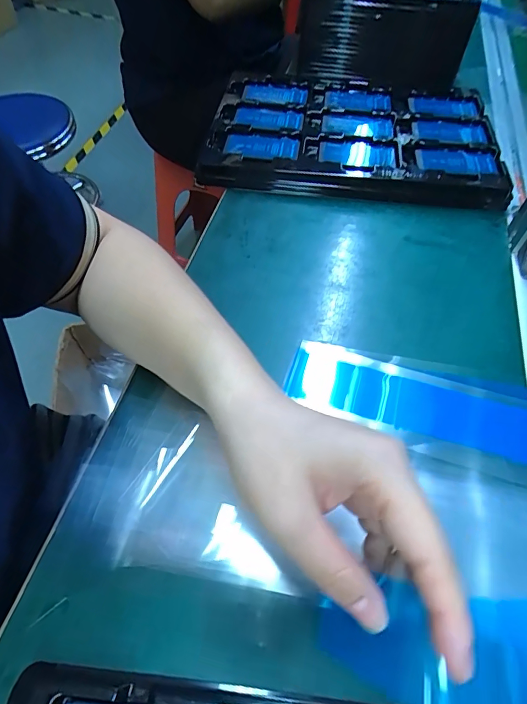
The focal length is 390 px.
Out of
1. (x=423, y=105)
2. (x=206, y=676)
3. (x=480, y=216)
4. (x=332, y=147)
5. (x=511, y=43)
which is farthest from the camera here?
(x=511, y=43)

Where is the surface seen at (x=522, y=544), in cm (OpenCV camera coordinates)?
(15.7, 11.6, 23.7)

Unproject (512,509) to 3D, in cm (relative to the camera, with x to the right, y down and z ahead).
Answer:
(15.9, 10.0, 25.0)

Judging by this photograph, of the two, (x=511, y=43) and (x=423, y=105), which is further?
(x=511, y=43)

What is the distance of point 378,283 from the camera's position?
1.177 feet

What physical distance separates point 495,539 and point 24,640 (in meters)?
0.277

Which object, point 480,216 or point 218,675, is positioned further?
point 480,216

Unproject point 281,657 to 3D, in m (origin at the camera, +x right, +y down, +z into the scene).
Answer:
(0.010, 0.166, 0.214)

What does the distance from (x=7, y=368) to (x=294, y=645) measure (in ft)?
0.792

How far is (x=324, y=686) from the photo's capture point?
205 millimetres

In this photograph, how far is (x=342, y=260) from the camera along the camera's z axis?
37.2 cm

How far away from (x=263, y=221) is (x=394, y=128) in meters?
0.232

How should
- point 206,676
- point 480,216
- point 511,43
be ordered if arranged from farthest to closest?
point 511,43
point 480,216
point 206,676

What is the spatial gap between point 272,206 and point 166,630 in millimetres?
380

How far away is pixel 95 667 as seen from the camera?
0.208 metres

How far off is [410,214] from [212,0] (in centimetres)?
48.2

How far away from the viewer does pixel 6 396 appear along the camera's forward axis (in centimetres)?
24.9

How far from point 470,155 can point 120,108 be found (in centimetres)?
193.4

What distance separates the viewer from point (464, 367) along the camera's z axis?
0.308 m

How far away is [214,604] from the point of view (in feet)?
0.743

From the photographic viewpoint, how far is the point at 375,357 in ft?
1.033

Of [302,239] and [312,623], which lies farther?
[302,239]

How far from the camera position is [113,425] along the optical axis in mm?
284
